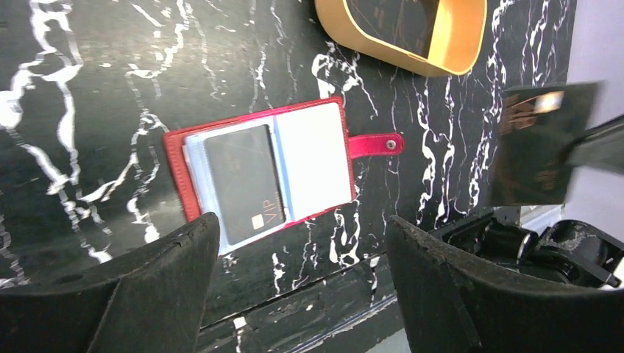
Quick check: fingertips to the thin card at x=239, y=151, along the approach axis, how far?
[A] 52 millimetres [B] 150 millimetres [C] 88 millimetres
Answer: C
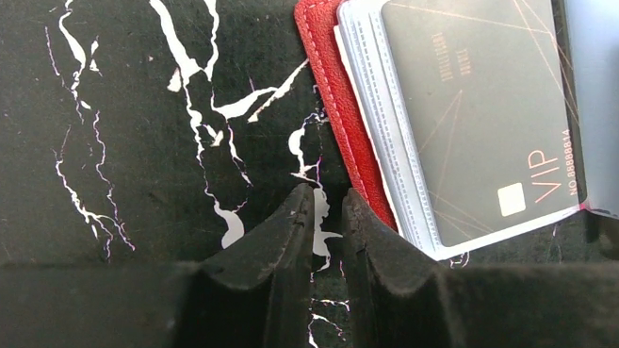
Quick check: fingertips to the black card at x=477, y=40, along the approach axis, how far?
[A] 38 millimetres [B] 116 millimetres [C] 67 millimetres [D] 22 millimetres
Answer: D
